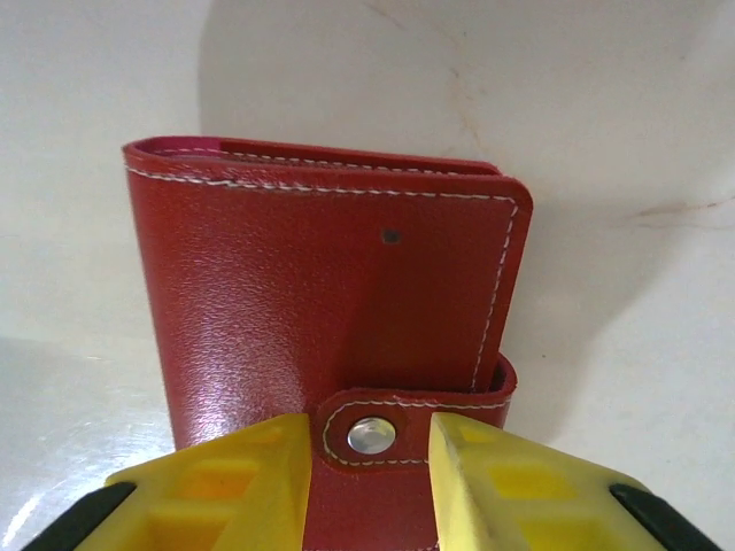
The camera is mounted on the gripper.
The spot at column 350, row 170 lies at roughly 0.075m from the camera.
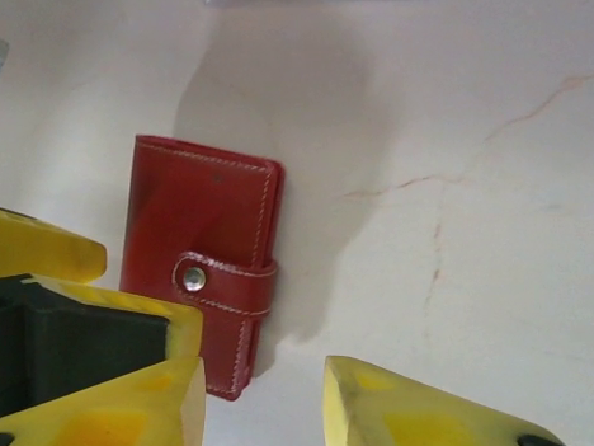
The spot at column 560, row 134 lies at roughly 0.161m from the camera.
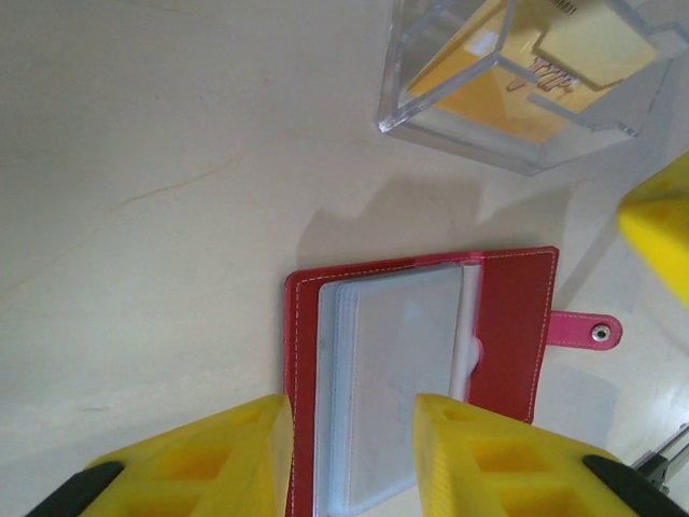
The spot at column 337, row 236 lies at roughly 0.151m from the camera.
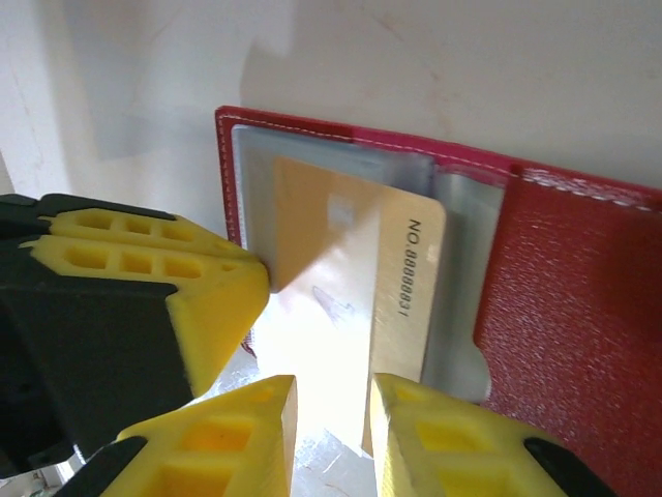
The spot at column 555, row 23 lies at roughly 0.068m from the camera.
